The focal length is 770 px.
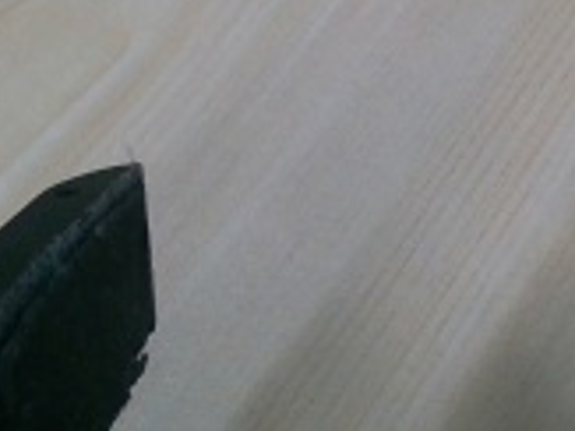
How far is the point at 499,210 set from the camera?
0.141 metres

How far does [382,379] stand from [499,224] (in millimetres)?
36

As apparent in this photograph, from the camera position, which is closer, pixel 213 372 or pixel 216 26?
pixel 213 372

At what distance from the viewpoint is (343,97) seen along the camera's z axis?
0.154 meters

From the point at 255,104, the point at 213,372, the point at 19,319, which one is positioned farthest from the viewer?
the point at 255,104

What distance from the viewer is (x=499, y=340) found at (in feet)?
0.433

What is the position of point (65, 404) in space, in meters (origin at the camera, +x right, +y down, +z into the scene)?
(-0.021, 0.018, 0.079)

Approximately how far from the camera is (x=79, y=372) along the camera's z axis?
3.21 inches

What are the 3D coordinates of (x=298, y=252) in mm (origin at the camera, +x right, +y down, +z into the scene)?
(2, 7, 142)

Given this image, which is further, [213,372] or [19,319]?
[213,372]

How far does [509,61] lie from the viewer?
154 millimetres

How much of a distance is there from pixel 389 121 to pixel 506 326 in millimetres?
46

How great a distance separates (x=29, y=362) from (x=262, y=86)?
0.095m

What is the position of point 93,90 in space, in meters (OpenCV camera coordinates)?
(-0.039, -0.026, 0.161)

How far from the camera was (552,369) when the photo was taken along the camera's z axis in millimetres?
129

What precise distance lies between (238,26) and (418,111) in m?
0.043

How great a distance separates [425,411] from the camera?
129mm

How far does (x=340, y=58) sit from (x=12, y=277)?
0.099 meters

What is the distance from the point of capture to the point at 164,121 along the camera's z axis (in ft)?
0.513

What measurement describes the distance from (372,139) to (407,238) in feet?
0.072

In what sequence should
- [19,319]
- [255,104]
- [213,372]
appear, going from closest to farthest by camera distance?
[19,319] < [213,372] < [255,104]

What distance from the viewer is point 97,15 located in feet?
0.553

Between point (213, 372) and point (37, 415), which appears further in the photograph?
point (213, 372)
